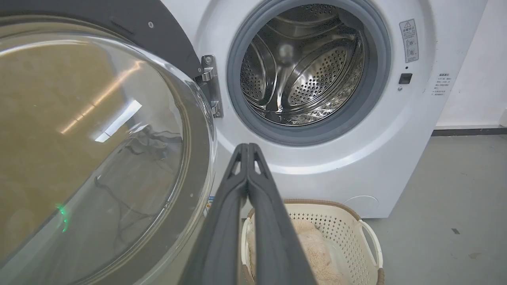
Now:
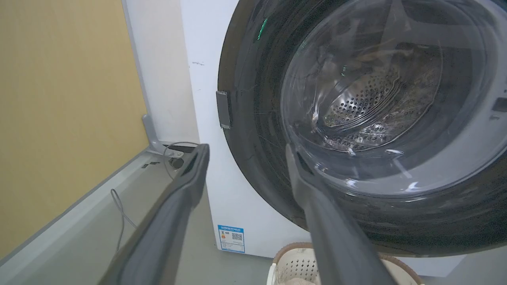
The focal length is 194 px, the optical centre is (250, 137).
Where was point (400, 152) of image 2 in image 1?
[337, 120]
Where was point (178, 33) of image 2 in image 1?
hidden
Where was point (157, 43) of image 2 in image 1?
hidden
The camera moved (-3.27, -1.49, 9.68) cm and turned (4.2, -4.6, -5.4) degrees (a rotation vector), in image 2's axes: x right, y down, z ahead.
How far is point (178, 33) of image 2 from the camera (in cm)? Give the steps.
In image 1: hidden, so can't triangulate
Depth by eye ≈ 78.9 cm
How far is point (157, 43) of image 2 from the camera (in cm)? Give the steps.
In image 1: hidden, so can't triangulate
Depth by eye ≈ 82.8 cm
